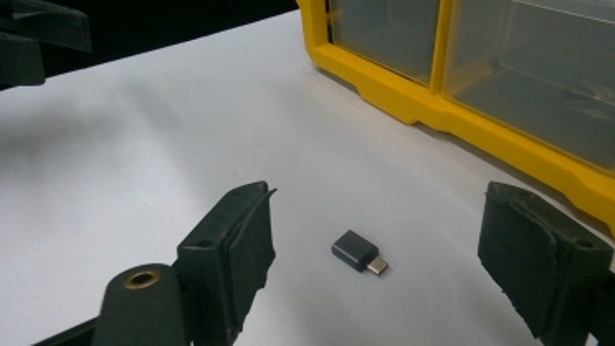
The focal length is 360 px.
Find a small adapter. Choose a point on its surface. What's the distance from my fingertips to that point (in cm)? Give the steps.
Where the fingertips would meet: pixel (376, 219), depth ≈ 11.2 cm
Small adapter: pixel (359, 252), depth ≈ 17.1 cm
Forward = object depth - fingertip depth = 17.1 - 11.2 = 5.9 cm
Right of the fingertips ≈ -0.3 cm
Down from the fingertips ≈ 1.9 cm
Total distance = sqrt(forward^2 + right^2 + down^2) = sqrt(5.9^2 + (-0.3)^2 + 1.9^2) = 6.2 cm
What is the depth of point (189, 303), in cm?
7.2
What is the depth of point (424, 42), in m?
0.23
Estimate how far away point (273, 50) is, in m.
0.36
